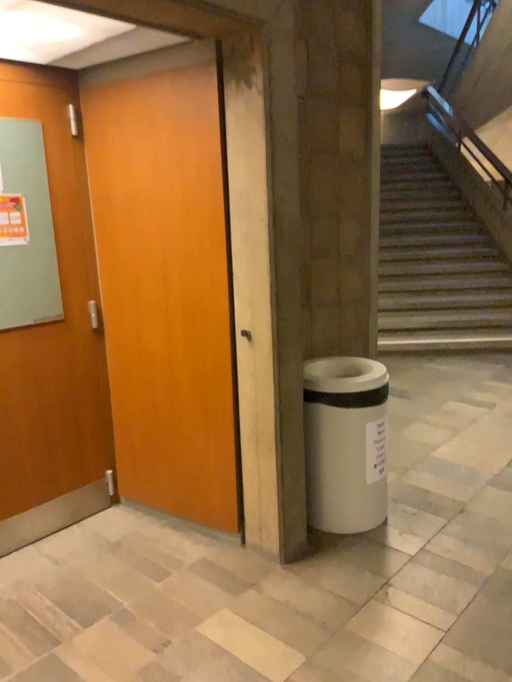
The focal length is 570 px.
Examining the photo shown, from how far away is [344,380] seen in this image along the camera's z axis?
2535 millimetres

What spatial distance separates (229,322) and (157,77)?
104cm

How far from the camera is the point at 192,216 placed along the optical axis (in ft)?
7.75

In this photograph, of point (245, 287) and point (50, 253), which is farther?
point (50, 253)

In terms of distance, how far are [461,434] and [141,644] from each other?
2.46 meters

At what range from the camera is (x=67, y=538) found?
2666mm

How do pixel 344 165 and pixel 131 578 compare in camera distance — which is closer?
pixel 131 578

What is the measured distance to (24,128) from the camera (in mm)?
2383

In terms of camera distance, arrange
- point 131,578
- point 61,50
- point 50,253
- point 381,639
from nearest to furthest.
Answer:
point 381,639
point 61,50
point 131,578
point 50,253

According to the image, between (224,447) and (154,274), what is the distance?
32.4 inches

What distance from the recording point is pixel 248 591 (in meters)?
2.25

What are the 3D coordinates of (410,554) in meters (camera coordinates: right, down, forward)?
(0.67, 0.95, 2.45)

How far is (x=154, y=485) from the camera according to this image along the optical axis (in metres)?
2.79

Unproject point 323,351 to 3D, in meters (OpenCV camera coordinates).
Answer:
(0.37, 0.10, 3.13)

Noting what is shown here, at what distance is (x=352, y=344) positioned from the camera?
10.7ft

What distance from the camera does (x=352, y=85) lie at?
9.69 feet

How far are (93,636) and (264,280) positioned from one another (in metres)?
1.44

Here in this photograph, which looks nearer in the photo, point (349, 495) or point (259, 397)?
point (259, 397)

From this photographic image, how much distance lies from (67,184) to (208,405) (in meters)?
1.18

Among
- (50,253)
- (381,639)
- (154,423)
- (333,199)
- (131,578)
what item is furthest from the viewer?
(333,199)

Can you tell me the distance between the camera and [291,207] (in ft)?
7.23

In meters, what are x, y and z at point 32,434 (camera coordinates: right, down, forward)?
(-1.01, 0.46, 2.59)

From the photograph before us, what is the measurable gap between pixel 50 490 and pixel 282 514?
3.69 ft
